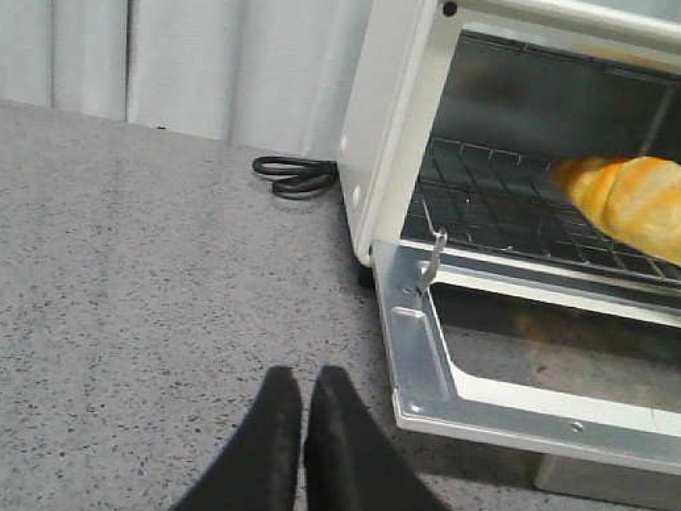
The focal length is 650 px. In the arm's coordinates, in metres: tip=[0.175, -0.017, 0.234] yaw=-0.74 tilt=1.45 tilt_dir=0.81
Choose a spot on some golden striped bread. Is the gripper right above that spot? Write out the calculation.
Golden striped bread: pixel (643, 202)
Spot straight below the gripper: below the image
Gap right in the image ≈ 0.215 m
Gap up in the image ≈ 0.267 m
Image right, in the arm's axes = (cos(yaw), sin(yaw)) = (cos(-0.74), sin(-0.74)) = (0.738, -0.674)
Image up, in the arm's axes = (-sin(yaw), cos(yaw)) = (0.674, 0.738)
Move = gap right × image right + gap up × image up = 0.215 × (0.738, -0.674) + 0.267 × (0.674, 0.738) = (0.339, 0.052) m
Target = tip + move = (0.175, -0.017) + (0.339, 0.052) = (0.514, 0.035) m
Distance to move = √(0.339² + 0.052²) = 0.343 m
Lined up (within 0.02 m)? 0.343 ≥ 0.02, so no
